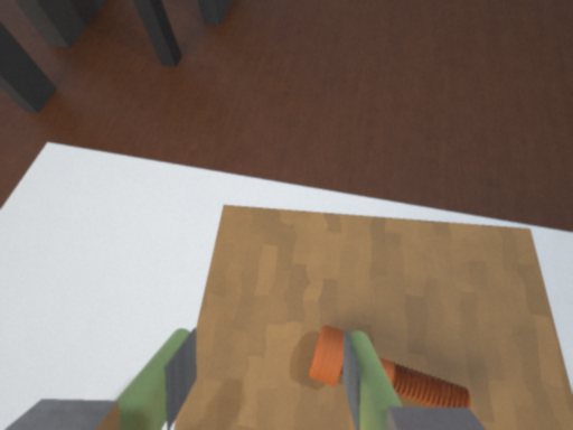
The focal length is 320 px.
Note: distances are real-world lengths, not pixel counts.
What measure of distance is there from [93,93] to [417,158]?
157.9cm

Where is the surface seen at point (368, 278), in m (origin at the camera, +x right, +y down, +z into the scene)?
(0.071, 0.054, 0.276)

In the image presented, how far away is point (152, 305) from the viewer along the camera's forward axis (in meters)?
0.273

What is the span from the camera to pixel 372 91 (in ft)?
5.027

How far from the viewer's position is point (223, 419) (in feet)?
0.765

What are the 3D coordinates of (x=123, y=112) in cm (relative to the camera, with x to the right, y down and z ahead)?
(-77.8, -48.9, 152.9)

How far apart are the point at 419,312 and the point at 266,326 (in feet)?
0.409

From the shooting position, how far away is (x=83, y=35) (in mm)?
1809

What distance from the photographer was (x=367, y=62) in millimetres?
1624

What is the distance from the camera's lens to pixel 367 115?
146.4 cm

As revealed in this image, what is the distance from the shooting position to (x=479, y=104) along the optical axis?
4.821 ft

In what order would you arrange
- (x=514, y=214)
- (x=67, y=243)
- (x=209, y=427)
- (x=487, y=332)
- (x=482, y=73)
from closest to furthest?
1. (x=209, y=427)
2. (x=487, y=332)
3. (x=67, y=243)
4. (x=514, y=214)
5. (x=482, y=73)

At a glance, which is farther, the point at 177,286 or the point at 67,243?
the point at 67,243

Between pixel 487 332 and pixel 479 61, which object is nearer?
pixel 487 332

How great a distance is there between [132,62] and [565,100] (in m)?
2.120

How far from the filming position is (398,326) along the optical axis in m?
0.257

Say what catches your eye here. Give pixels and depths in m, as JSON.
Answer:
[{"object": "bolt", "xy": [397, 374], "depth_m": 0.218}]

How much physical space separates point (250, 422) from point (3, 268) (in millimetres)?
261
